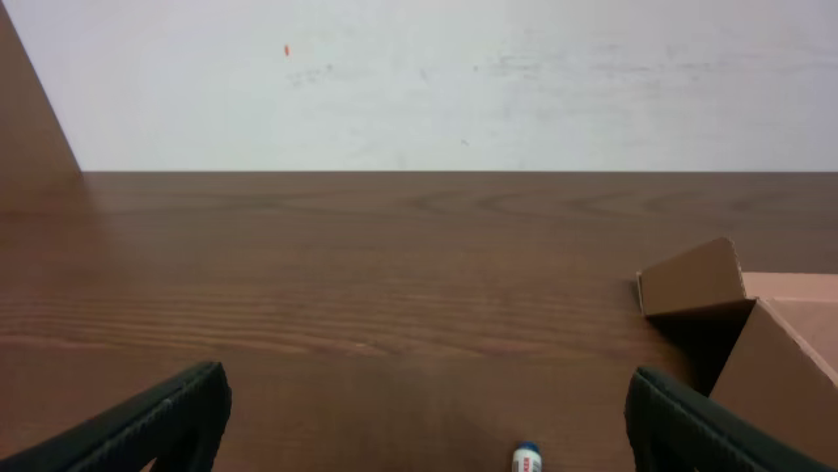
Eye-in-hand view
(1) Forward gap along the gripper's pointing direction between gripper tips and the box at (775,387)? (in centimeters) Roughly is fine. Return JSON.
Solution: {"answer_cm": 8}
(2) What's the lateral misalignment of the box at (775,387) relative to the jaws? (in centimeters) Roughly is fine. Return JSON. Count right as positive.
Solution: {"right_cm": 17}
